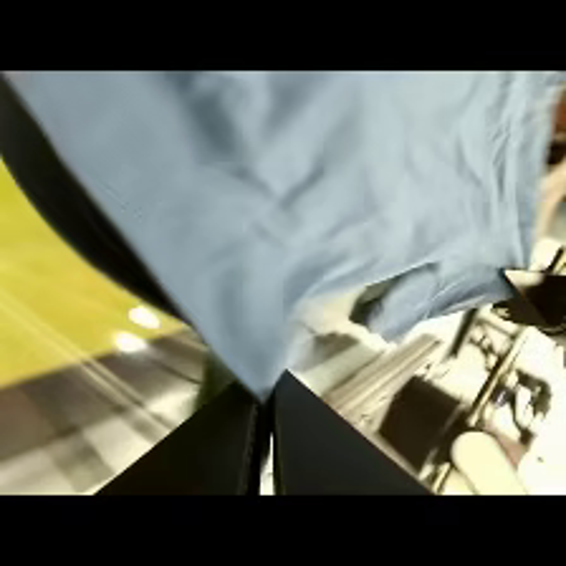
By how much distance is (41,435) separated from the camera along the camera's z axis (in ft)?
0.877

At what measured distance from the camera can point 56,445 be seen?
0.279m

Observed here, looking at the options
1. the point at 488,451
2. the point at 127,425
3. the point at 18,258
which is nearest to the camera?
the point at 18,258

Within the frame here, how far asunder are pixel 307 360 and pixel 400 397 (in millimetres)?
291

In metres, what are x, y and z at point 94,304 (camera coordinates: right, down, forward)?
(-0.071, 0.005, 0.255)

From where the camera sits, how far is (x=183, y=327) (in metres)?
0.317

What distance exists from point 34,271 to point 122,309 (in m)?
0.054

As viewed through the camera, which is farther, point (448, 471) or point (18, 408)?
point (448, 471)

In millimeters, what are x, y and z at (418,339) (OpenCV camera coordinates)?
(215, 66, 848)

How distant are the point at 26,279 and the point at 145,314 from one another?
72 mm

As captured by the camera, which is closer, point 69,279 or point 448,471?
point 69,279

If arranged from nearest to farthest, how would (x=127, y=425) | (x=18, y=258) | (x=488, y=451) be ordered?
(x=18, y=258), (x=127, y=425), (x=488, y=451)

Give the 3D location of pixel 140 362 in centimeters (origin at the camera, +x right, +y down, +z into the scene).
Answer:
(-6.1, 3.5, 30.0)

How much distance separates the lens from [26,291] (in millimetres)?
225

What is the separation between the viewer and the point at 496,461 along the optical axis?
69.2 centimetres

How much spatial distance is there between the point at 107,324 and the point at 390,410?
0.546 metres

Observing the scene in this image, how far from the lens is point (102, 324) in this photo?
265mm

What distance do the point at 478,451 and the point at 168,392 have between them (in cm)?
49.3

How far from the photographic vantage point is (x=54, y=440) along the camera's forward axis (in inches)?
10.87

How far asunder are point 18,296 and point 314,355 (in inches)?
12.58

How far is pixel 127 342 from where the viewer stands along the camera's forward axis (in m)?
0.284

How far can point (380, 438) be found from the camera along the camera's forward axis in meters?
0.761
